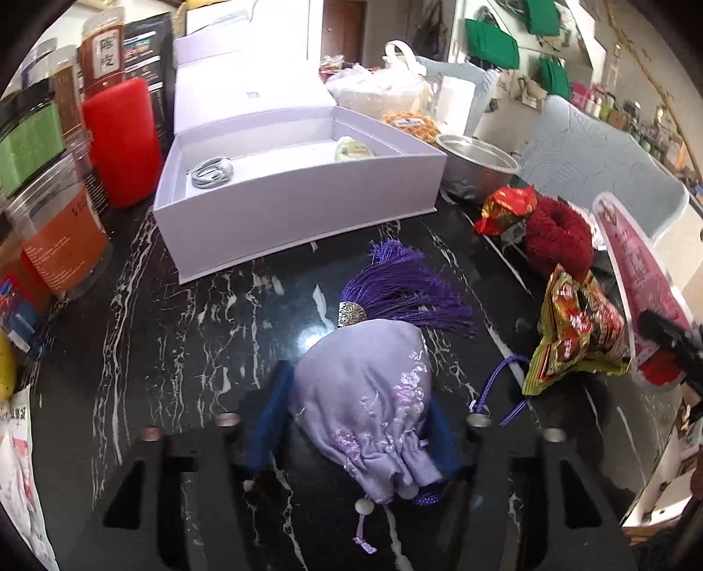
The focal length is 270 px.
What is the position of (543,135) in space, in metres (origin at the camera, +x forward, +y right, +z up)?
(0.448, 0.481, 0.400)

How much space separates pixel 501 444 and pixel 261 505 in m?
0.096

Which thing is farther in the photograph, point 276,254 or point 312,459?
point 276,254

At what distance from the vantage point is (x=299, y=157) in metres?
0.294

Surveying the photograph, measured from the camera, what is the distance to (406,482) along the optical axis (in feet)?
0.236

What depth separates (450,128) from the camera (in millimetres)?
352

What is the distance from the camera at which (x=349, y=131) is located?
302 mm

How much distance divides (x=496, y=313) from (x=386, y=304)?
0.076 meters

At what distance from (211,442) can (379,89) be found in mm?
406

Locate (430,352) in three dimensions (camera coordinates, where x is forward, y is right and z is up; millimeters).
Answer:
(139, 44, -30)

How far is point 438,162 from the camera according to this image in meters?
0.193

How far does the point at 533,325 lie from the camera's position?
0.155 m

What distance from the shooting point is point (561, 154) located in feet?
1.379

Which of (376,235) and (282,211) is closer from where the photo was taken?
(282,211)

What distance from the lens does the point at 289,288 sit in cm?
16.2

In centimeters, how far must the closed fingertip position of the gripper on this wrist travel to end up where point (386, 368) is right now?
4.1

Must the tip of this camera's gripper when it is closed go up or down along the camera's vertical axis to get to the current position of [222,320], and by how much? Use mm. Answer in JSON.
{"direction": "up", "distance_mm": 21}

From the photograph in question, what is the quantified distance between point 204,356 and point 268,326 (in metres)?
0.040

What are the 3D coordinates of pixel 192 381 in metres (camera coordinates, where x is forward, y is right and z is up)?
(0.117, -0.081, -0.044)

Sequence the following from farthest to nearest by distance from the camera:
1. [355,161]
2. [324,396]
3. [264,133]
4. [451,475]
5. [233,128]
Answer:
[264,133]
[233,128]
[355,161]
[324,396]
[451,475]

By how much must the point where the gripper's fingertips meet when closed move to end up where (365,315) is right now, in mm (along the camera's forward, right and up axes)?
(16, 9, 25)

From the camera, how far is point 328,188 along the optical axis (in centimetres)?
16.7

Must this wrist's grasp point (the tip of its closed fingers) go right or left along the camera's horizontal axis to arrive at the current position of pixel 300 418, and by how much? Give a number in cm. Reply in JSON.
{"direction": "left", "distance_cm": 1.9}

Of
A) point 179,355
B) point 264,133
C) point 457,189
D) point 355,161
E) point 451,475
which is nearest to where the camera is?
point 451,475

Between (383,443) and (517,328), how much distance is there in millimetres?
126

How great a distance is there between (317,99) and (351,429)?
0.387 metres

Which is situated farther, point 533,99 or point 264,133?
point 533,99
